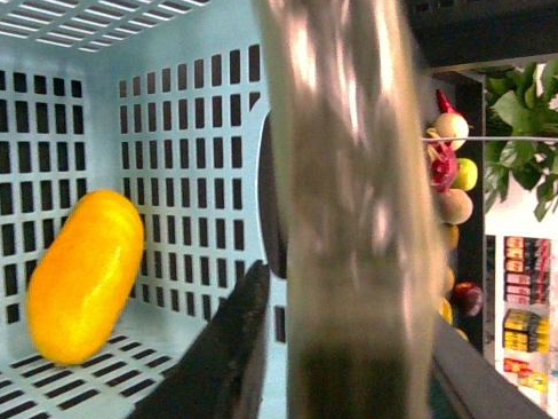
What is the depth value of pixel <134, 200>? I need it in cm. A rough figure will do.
35

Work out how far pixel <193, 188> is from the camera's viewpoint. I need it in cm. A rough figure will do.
32

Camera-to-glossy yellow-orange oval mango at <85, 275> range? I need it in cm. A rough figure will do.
29

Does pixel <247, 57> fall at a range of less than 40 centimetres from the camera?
yes

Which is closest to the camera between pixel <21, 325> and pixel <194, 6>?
pixel <194, 6>

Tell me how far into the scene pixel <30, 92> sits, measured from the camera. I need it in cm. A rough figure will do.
31

